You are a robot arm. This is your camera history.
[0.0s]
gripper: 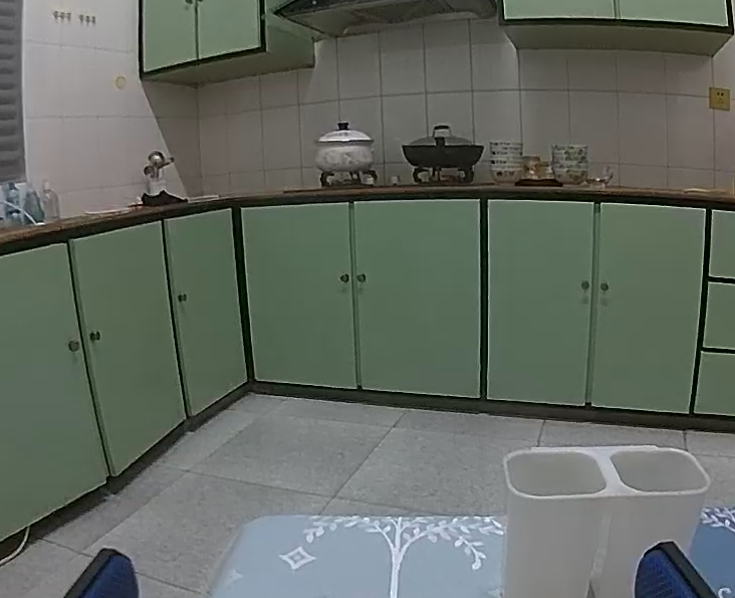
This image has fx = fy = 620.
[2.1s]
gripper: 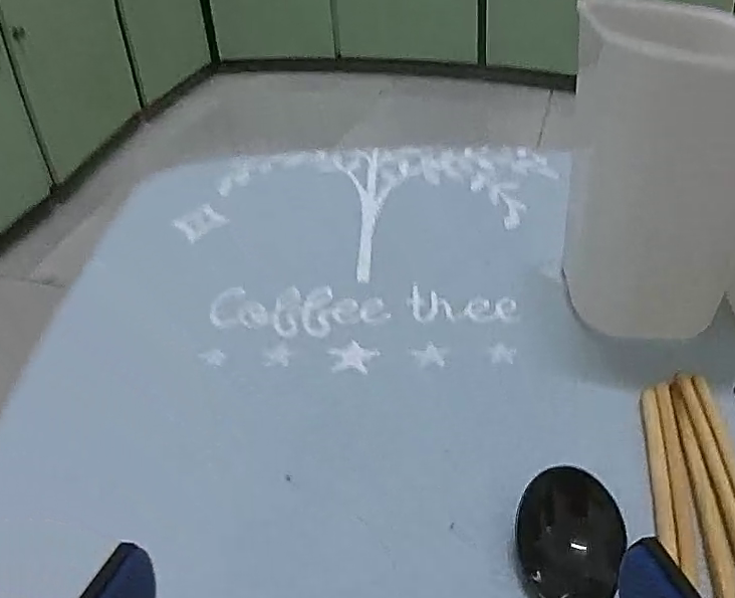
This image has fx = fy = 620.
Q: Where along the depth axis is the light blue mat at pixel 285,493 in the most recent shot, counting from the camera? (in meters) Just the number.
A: 0.19
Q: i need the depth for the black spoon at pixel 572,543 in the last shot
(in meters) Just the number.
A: 0.16
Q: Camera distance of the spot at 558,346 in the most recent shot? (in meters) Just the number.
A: 0.24
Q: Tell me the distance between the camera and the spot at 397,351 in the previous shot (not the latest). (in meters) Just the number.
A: 2.21
